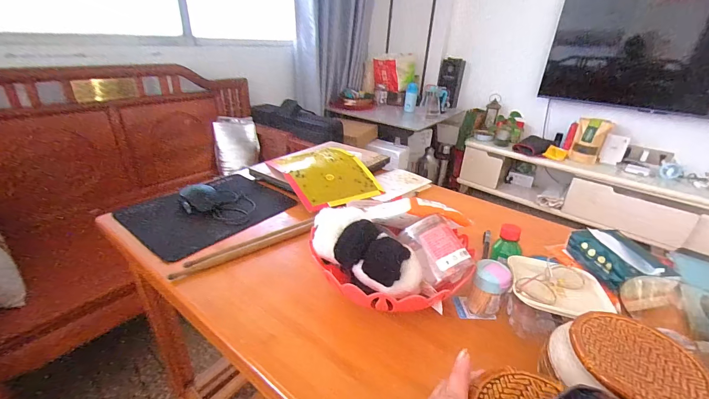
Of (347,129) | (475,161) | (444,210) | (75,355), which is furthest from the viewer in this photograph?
(475,161)

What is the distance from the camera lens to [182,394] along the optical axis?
2.881ft

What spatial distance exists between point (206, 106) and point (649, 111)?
2500mm

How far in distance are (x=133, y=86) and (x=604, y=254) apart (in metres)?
1.612

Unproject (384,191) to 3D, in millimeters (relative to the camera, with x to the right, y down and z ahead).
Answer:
(71, -18, 764)

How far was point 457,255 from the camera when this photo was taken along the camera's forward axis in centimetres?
41.9

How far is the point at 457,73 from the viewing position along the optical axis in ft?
7.645

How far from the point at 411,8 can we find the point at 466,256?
240.8cm

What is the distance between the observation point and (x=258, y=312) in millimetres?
467

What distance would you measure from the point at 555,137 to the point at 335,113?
4.883 feet

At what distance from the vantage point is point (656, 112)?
1854 millimetres

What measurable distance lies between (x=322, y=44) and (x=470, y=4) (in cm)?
109.8

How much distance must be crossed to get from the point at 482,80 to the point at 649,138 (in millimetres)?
1075

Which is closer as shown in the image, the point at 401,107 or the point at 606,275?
the point at 606,275

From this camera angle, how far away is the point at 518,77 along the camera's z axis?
7.420 feet

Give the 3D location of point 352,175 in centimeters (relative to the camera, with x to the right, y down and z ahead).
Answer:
(-0.6, -5.8, 77.7)

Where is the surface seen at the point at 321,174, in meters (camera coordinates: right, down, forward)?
(-0.080, -0.061, 0.764)

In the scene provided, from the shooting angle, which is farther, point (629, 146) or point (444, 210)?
point (629, 146)

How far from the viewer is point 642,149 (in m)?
1.854

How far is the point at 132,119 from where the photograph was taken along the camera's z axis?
1.353 metres

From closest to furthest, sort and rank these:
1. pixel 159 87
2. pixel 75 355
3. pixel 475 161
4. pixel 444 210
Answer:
pixel 444 210, pixel 75 355, pixel 159 87, pixel 475 161

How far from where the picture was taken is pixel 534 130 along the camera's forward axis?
89.18 inches
